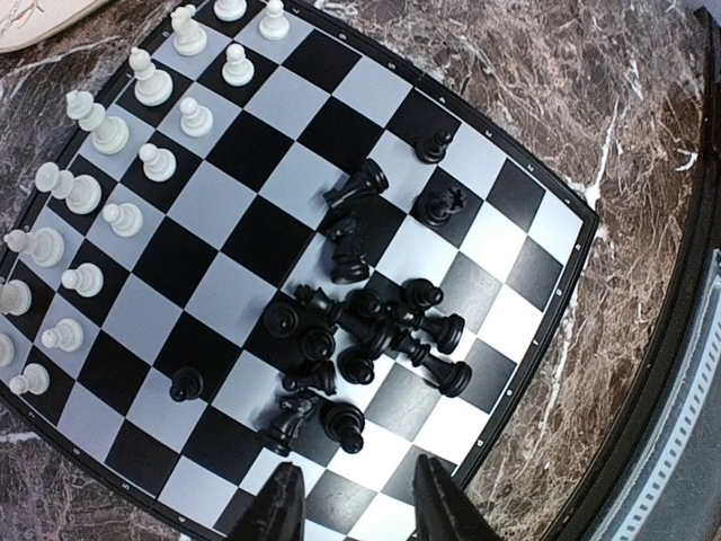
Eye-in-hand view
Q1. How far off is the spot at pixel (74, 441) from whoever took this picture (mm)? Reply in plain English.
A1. Seen from the camera, the spot at pixel (74, 441) lies at a depth of 150 mm.

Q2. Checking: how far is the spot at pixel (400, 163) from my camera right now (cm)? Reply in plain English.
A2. Looking through the camera, the spot at pixel (400, 163) is about 18.5 cm away.

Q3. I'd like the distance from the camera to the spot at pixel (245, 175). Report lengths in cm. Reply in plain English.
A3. The range from the camera to the spot at pixel (245, 175) is 17.2 cm.

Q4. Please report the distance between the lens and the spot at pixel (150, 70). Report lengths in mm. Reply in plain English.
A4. From where the picture was taken, the spot at pixel (150, 70) is about 145 mm away.

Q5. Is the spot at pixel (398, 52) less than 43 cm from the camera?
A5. Yes

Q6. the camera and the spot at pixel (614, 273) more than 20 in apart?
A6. No

